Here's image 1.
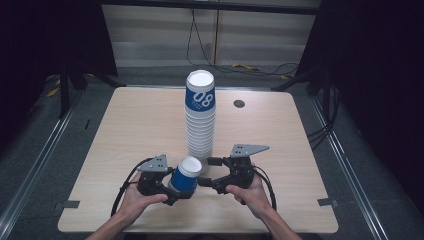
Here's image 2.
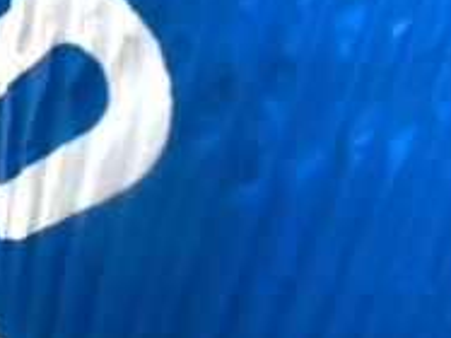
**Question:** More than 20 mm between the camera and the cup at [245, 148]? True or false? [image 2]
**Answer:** true

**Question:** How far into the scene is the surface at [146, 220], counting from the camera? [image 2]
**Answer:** 49 mm

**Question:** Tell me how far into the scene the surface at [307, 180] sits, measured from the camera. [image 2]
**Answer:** 49 mm

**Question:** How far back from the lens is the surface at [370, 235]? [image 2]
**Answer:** 52 mm

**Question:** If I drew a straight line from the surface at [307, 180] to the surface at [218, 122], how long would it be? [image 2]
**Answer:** 10 mm

